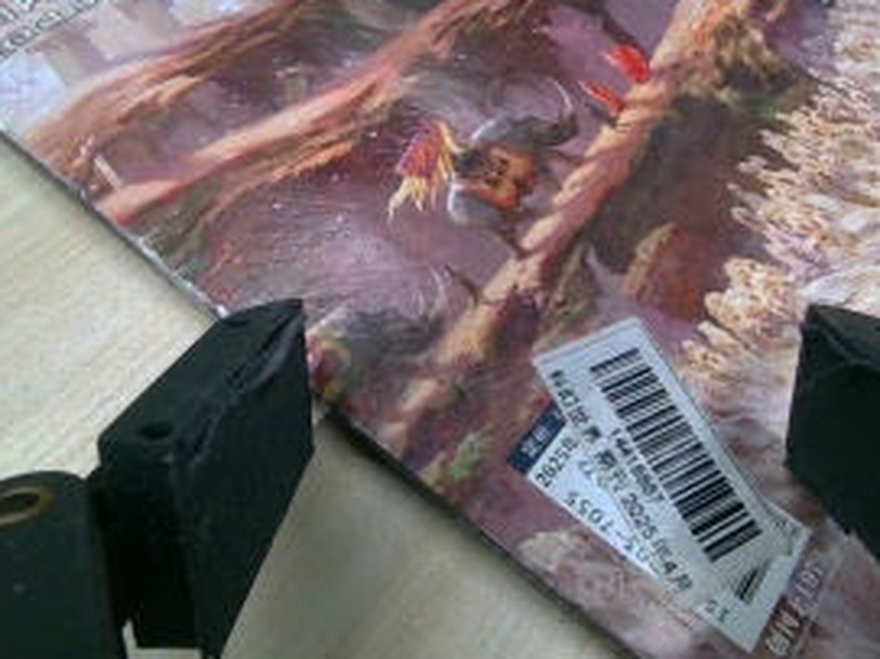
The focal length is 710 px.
**Question:** Looking at the picture, would you say the white sticker at pixel (547, 459) is left or right of the barcode sticker at pixel (709, 534)?
**Answer:** left

**Question:** The book stays where it is. Does the barcode sticker at pixel (709, 534) need to be moved left or right to reach it?
**Answer:** left

**Question:** With the white sticker at pixel (547, 459) as the fixed target, is the book moved down or up in the image?
**Answer:** down

**Question:** In this photo, which way must the book travel vertically to reach the barcode sticker at pixel (709, 534): up or down?
**Answer:** down

